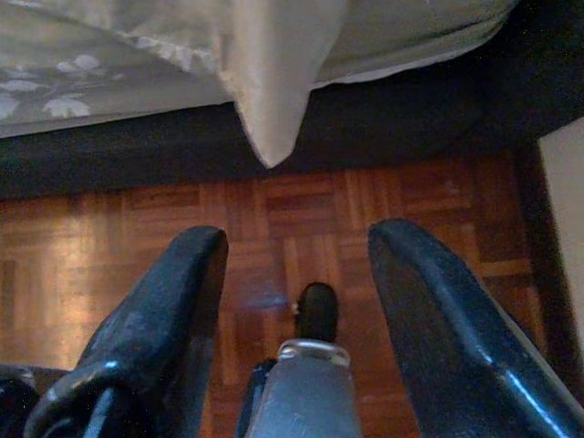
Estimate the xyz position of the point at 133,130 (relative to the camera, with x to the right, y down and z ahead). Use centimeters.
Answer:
(-20.4, -11.4, 48.3)

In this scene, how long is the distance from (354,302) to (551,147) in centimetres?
41.5

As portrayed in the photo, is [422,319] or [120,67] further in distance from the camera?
[120,67]

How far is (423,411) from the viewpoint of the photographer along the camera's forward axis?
7.6 cm

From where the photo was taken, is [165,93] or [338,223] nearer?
[165,93]

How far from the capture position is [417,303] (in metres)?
0.07

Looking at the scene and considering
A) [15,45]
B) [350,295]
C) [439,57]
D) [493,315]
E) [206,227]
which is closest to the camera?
[493,315]

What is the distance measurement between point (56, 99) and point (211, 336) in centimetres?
42.6

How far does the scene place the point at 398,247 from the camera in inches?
3.34

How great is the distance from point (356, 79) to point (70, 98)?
312mm

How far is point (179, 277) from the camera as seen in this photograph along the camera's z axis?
0.07 m

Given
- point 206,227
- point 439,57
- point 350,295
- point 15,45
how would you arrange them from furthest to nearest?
point 350,295
point 439,57
point 15,45
point 206,227

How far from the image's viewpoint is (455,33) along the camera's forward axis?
350 millimetres

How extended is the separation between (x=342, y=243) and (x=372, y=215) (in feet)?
0.26

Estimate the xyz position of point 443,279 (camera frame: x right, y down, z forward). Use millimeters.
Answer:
(29, 12, 68)

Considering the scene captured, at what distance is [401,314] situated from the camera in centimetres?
8.5

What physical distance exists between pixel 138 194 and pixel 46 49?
426 mm

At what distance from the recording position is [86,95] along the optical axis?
0.40 metres

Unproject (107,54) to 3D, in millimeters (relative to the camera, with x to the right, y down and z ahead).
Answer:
(-160, -144, 324)

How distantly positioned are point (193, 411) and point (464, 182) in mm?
730

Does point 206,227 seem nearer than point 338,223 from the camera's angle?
Yes

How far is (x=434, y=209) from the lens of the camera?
2.303 ft

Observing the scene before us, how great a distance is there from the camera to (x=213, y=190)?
0.71m
